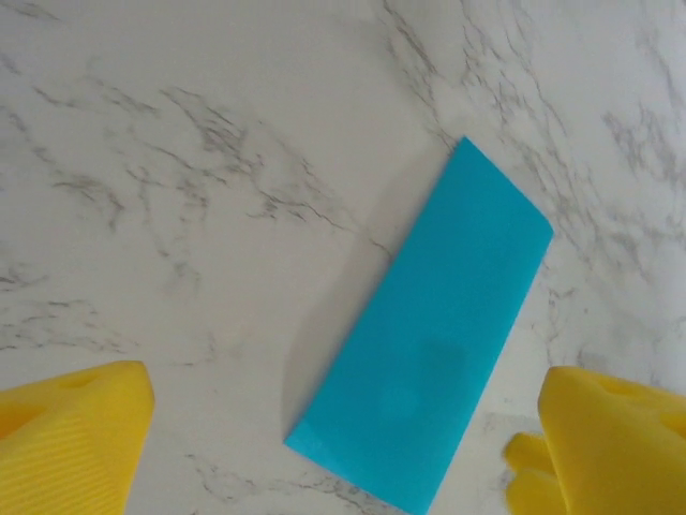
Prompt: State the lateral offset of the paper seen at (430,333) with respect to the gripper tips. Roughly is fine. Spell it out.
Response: right by two inches

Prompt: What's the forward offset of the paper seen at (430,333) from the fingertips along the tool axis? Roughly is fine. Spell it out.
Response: five inches

